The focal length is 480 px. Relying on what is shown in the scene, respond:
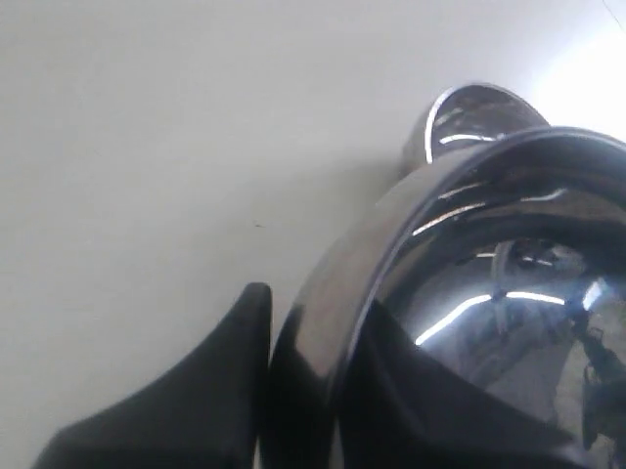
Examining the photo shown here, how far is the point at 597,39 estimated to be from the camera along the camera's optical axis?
0.571 m

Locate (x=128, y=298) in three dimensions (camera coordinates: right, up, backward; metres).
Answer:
(-0.095, -0.045, -0.253)

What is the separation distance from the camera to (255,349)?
86mm

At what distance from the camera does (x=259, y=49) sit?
356 mm

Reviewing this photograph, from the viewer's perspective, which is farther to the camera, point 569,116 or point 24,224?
point 569,116

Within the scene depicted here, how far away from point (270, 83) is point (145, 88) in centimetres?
8.8

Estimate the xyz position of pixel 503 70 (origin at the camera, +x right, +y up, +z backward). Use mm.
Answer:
(186, 138, -471)

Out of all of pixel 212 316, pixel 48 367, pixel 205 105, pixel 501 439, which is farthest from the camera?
pixel 205 105

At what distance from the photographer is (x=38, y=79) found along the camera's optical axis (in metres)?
0.277

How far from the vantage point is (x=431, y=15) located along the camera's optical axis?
0.458 meters

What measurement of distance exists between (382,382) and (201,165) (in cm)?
24.6

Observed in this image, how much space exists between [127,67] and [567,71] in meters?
0.447

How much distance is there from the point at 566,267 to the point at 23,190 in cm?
25.4

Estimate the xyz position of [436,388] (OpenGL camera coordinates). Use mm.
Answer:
(18, -26, -71)

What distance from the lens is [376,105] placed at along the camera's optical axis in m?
0.384

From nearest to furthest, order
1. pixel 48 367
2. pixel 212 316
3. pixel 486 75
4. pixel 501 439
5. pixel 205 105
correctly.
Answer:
pixel 501 439 < pixel 48 367 < pixel 212 316 < pixel 205 105 < pixel 486 75

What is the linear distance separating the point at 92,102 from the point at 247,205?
109 mm

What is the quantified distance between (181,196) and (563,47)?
46.6 cm

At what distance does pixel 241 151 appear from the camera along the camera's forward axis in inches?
12.41

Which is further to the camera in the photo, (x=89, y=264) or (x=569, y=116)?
(x=569, y=116)

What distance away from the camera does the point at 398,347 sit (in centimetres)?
8.6

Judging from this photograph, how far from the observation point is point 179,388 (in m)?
0.071

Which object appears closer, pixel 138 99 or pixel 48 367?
pixel 48 367
